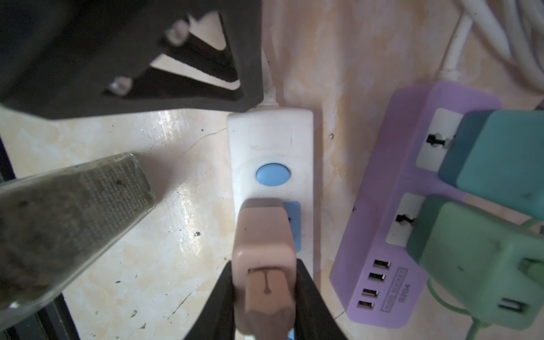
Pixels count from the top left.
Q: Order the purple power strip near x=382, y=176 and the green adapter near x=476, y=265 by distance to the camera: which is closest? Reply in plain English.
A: Comparing the purple power strip near x=382, y=176 and the green adapter near x=476, y=265, the smaller distance from the camera belongs to the green adapter.
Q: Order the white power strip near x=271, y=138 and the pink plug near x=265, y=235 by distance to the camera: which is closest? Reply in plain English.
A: Comparing the white power strip near x=271, y=138 and the pink plug near x=265, y=235, the smaller distance from the camera belongs to the pink plug.
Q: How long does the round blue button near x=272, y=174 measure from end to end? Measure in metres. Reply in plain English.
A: The longest measurement of the round blue button near x=272, y=174 is around 0.020 m.
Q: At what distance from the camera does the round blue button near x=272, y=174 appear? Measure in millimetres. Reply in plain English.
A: From the lens, the round blue button near x=272, y=174 is about 110 mm away.
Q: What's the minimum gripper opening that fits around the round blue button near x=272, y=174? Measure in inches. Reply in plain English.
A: Edge to edge, the round blue button near x=272, y=174 spans 0.5 in.
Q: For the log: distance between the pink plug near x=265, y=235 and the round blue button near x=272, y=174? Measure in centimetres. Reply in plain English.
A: Measured point to point, the pink plug near x=265, y=235 and the round blue button near x=272, y=174 are 3.9 cm apart.
